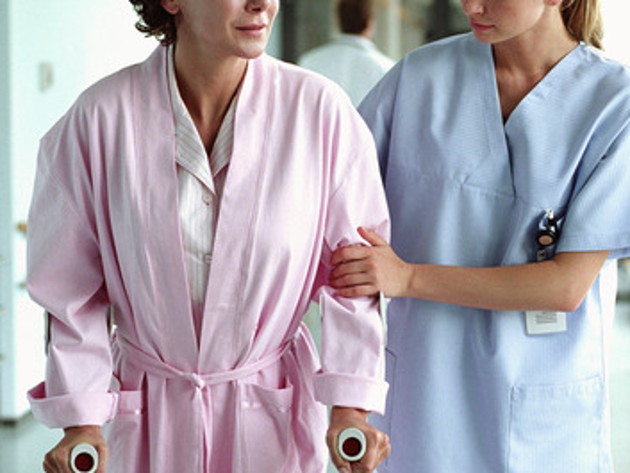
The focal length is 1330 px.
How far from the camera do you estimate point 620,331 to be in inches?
285

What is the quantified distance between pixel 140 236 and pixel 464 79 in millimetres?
583

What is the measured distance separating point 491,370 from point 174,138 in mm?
602

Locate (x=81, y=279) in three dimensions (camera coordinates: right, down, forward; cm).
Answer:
(-32, 6, 185)

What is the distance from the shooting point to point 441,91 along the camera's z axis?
6.68 ft

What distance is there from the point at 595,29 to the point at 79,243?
85 cm

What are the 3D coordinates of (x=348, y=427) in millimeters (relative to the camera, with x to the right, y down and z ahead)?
(45, 255, 1774)

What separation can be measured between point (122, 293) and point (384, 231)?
0.38 metres

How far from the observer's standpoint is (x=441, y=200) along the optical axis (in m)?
2.00

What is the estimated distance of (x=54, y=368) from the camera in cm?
182

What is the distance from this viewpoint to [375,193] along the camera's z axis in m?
1.90

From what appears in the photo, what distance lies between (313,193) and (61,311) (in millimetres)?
380

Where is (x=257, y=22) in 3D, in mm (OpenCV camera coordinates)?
(-76, -283, 1765)

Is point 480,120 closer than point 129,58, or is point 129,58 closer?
point 480,120

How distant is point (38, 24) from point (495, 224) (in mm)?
3375

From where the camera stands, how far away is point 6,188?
484cm

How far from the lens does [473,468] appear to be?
6.63 ft

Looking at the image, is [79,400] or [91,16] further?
[91,16]

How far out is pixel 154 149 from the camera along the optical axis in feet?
5.89

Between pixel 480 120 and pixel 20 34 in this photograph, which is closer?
pixel 480 120

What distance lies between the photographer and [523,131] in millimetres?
1985
